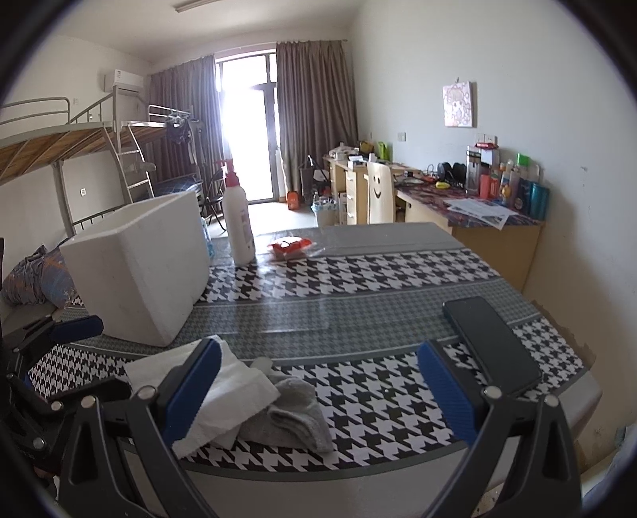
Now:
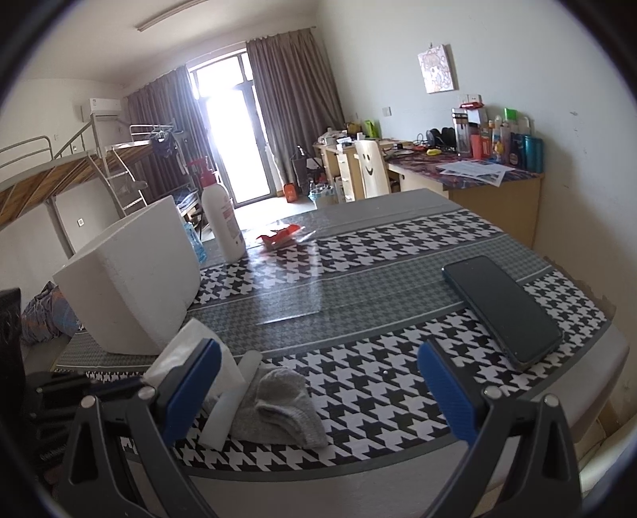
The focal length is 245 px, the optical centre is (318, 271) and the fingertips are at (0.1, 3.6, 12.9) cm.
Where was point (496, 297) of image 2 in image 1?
[488, 336]
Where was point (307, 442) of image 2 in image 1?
[317, 446]
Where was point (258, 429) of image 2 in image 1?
[268, 432]
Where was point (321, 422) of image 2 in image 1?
[328, 430]
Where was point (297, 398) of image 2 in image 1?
[309, 406]
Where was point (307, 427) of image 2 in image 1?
[318, 433]
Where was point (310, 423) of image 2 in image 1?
[321, 429]
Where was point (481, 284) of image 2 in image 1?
[476, 323]
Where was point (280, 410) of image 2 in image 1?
[293, 416]
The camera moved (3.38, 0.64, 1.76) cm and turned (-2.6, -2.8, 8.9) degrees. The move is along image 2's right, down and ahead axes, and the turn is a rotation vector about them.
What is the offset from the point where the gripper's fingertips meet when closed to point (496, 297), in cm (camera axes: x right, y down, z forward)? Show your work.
In image 1: (488, 336)
Lens distortion: too large to triangulate
Depth: about 20.5 cm
Right of the camera: about 18.6 cm
Down from the camera: about 2.8 cm
From the fingertips = (right, down, depth) - fingertips = (18.6, 2.8, 20.5) - (0.1, 3.6, 12.9) = (18.5, -0.8, 7.6) cm
Between the fingers? no
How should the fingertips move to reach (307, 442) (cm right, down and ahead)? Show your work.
In image 1: (317, 446)
Lens distortion: too large to triangulate
Depth: about 13.7 cm
Right of the camera: about -0.8 cm
Down from the camera: about 11.6 cm
From the fingertips = (right, down, depth) - fingertips = (-0.8, 11.6, 13.7) - (0.1, 3.6, 12.9) = (-0.9, 8.0, 0.8) cm
Between the fingers? no
